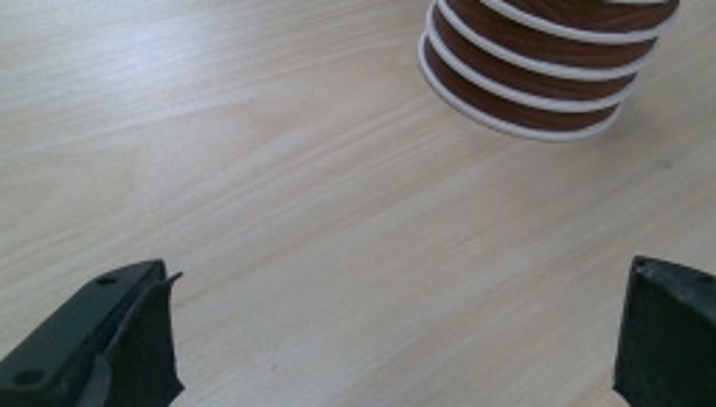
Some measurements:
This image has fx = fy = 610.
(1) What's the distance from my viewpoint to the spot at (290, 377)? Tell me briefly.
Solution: Close to 15.7 cm.
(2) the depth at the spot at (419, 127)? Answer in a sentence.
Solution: I'd say 23.4 cm.
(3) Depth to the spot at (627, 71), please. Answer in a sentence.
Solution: The camera is 22.4 cm from the spot at (627, 71).
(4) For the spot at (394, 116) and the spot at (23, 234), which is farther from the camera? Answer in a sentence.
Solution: The spot at (394, 116) is further.
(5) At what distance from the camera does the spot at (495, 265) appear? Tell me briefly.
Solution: Depth: 19.4 cm.
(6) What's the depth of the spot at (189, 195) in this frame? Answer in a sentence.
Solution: That's 19.4 cm.
